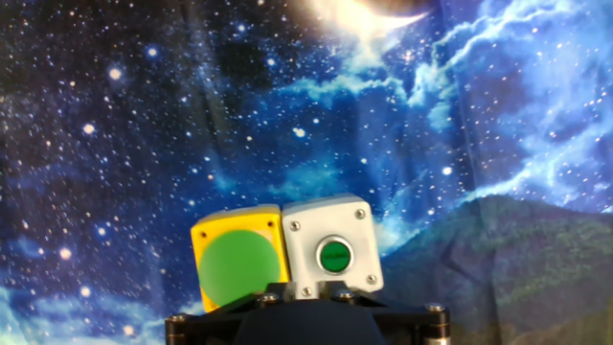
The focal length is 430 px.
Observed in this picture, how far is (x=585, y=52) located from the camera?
419 millimetres

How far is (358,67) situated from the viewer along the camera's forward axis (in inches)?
15.87

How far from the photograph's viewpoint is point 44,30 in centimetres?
37.9

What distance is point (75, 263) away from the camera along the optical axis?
39.5 cm

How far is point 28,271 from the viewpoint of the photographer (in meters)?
0.393

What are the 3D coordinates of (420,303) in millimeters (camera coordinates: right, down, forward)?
(108, 121, 424)

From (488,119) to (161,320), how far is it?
363 millimetres

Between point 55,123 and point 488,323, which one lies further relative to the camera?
point 488,323

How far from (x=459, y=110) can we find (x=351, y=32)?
12.6 cm

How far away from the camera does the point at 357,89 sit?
405mm

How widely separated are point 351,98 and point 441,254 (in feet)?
0.572

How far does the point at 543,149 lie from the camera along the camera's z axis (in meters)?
0.422

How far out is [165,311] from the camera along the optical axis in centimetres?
40.4

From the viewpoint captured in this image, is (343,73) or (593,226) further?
(593,226)

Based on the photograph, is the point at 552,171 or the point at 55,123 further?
the point at 552,171

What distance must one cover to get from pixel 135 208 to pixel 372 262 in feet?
0.720

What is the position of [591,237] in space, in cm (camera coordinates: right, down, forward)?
(28.1, 5.8, 43.4)

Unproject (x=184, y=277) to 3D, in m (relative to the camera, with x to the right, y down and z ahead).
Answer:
(-0.117, 0.092, 0.404)

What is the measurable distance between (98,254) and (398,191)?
285mm

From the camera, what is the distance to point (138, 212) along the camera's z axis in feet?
1.304

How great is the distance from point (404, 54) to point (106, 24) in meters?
0.270
